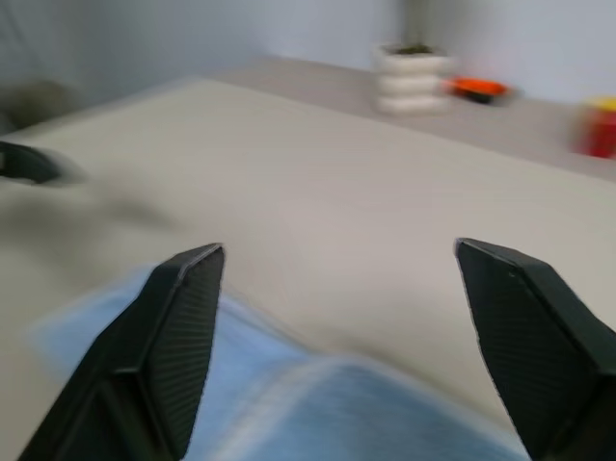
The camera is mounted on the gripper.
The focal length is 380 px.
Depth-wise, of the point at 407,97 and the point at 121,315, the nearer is the point at 121,315.
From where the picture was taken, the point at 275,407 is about twenty centimetres away.
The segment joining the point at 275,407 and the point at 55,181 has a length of twenty-one centimetres.
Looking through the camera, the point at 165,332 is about six centimetres away.
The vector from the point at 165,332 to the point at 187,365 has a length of one centimetre.
